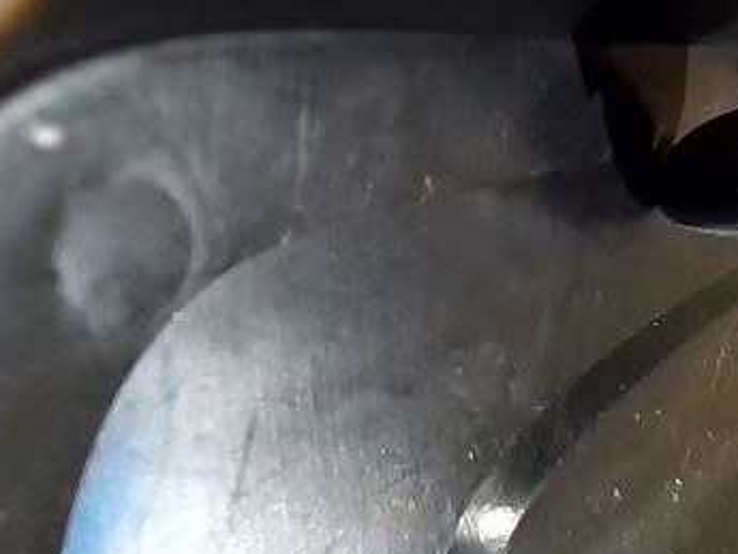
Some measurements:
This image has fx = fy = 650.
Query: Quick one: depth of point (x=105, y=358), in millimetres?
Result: ~67 millimetres
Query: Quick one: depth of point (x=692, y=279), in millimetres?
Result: ~106 millimetres
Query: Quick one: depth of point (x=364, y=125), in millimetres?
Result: ~76 millimetres
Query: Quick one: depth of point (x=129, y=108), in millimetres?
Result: ~67 millimetres
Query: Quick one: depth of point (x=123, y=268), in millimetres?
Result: ~66 millimetres
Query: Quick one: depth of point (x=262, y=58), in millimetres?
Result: ~71 millimetres
